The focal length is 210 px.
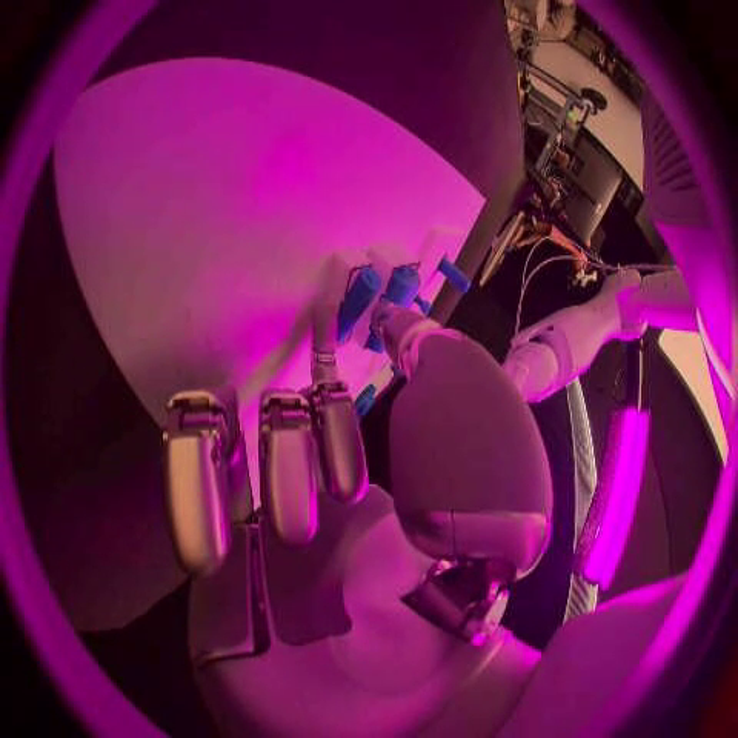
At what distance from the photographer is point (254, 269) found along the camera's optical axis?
77mm

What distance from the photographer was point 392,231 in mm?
135

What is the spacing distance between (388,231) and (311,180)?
0.238 ft

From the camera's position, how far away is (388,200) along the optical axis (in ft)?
0.365

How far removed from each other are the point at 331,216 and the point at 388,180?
0.041 metres

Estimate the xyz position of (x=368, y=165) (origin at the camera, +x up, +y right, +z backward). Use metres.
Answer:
(0.081, 0.002, -0.085)

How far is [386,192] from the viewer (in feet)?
0.349

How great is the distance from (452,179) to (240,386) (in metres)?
0.213

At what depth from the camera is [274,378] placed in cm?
13.2

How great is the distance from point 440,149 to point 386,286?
0.310ft

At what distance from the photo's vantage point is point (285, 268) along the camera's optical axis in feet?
0.293

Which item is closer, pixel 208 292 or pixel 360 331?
pixel 208 292

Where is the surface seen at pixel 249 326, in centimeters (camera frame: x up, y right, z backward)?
(1.6, -5.6, -9.2)

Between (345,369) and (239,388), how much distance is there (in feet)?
0.422

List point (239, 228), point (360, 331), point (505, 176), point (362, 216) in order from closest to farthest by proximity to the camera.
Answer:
point (239, 228)
point (362, 216)
point (360, 331)
point (505, 176)

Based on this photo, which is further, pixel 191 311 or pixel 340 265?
pixel 340 265

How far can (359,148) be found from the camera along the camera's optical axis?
0.245ft

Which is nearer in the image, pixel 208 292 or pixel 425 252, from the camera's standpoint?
pixel 208 292

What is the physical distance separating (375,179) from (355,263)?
0.131 feet

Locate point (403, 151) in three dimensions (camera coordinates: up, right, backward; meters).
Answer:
(0.099, 0.022, -0.092)

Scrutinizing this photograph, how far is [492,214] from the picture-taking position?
12.99 inches

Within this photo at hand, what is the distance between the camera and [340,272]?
112 millimetres

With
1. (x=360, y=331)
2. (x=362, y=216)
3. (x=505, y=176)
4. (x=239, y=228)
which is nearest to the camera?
(x=239, y=228)
